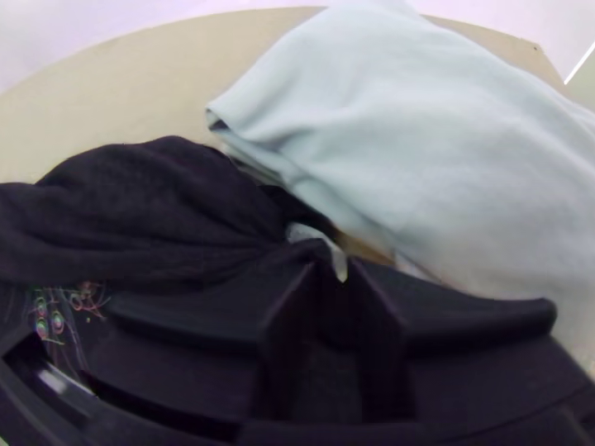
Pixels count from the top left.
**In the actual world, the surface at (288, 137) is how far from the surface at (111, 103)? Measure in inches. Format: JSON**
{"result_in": 8.9}

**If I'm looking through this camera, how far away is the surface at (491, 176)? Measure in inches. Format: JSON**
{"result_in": 3.8}

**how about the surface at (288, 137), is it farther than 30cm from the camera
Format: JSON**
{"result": false}

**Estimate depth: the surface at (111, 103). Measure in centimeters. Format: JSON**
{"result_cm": 22.8}

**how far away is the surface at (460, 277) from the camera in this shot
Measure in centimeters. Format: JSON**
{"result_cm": 10.1}

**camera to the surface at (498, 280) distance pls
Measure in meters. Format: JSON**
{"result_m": 0.095}

